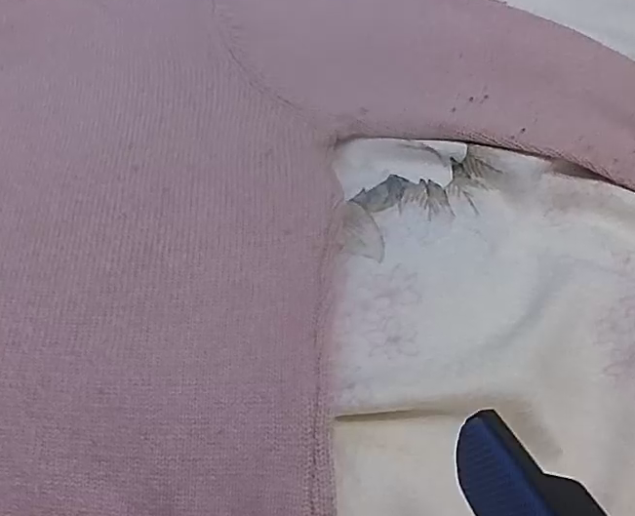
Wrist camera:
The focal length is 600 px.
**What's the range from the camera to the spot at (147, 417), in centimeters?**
It's roughly 22.5 centimeters from the lens.

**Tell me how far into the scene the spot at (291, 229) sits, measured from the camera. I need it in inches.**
Its depth is about 10.8 inches.

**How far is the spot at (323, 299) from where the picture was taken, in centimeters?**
The camera is 26.0 centimeters from the spot at (323, 299).

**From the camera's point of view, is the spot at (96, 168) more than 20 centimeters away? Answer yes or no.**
Yes

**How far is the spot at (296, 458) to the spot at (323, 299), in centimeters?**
It's about 7.0 centimeters.

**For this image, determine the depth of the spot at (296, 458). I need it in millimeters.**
About 224 millimeters.

